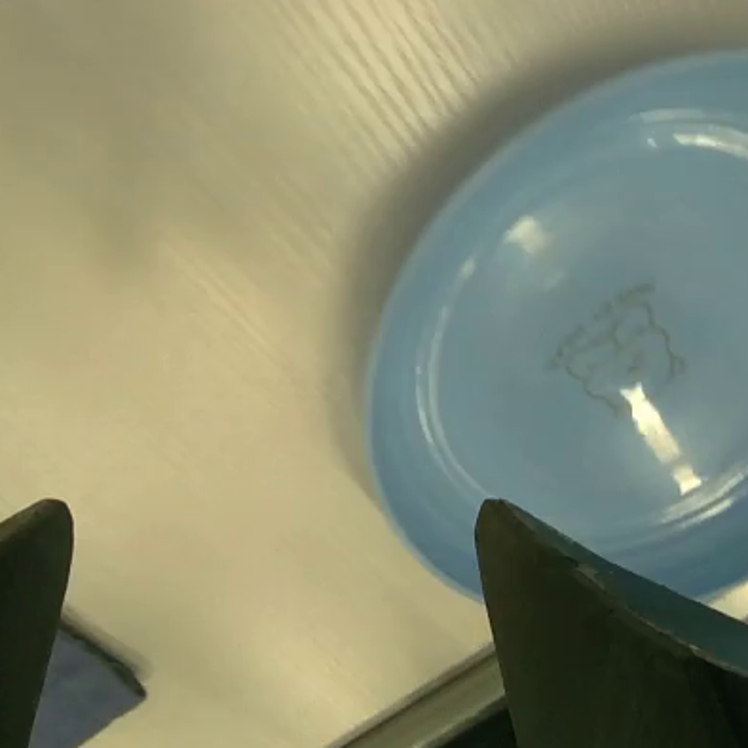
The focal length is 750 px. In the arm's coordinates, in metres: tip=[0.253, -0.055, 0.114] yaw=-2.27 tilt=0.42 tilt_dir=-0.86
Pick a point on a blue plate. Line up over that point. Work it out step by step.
Blue plate: at (635, 346)
Where the gripper would land: (253, 328)
Offset right in the image ~ 0.131 m
Offset up in the image ~ -0.008 m
Image right, in the arm's axes = (cos(yaw), sin(yaw)) = (cos(-2.27), sin(-2.27)) = (-0.644, -0.765)
Image up, in the arm's axes = (-sin(yaw), cos(yaw)) = (0.765, -0.644)
Move = offset right * image right + offset up * image up = 0.131 * (-0.644, -0.765) + (-0.008) * (0.765, -0.644) = (-0.090, -0.095) m
Goal = tip + move = (0.253, -0.055) + (-0.090, -0.095) = (0.163, -0.150) m
Length of the move = sqrt((-0.090)**2 + (-0.095)**2) = 0.131 m
Lined up already (within 0.02 m)? 0.131 >= 0.02, so no
